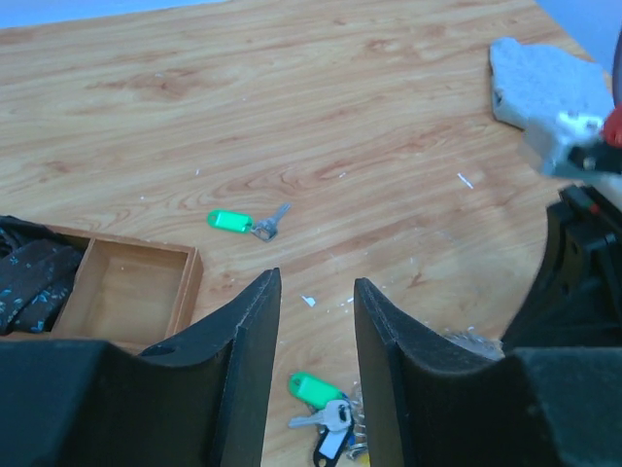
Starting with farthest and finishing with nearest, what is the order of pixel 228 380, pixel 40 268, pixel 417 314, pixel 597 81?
pixel 597 81 → pixel 417 314 → pixel 40 268 → pixel 228 380

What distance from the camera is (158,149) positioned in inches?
17.01

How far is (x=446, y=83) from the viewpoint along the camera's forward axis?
1.814ft

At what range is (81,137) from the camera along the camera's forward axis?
0.425 meters

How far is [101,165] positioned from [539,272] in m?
0.432

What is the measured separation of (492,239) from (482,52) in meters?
0.346

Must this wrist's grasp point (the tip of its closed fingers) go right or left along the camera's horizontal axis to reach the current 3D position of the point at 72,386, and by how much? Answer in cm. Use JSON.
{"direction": "left", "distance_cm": 2.0}

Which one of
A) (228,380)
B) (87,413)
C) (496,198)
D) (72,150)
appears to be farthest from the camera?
(496,198)

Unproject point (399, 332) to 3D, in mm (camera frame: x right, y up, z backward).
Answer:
(19, -22, -89)

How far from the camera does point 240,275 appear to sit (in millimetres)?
377

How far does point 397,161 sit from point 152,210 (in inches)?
11.44

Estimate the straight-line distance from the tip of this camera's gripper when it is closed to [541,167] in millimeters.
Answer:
149

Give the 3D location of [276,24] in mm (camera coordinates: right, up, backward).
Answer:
(-60, 316, -561)

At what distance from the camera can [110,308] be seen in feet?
1.118

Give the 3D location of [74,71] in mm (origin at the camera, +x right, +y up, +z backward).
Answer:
(-303, 207, -468)

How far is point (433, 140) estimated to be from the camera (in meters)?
0.496

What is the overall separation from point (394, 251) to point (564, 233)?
0.622ft

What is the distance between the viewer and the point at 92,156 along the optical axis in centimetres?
41.7

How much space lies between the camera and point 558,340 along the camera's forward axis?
26.9cm

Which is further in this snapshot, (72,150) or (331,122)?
(331,122)

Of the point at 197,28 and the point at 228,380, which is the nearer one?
the point at 228,380

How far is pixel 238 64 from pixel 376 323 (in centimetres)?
50.5

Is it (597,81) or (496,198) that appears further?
(597,81)

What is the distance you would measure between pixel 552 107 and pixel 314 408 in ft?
1.673

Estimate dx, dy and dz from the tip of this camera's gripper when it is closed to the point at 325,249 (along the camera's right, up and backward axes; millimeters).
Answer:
(9, 5, -253)

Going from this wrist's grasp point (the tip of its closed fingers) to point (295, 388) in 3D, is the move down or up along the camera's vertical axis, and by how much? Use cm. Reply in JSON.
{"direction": "down", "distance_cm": 11.4}

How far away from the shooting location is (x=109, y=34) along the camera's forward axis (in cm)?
50.5
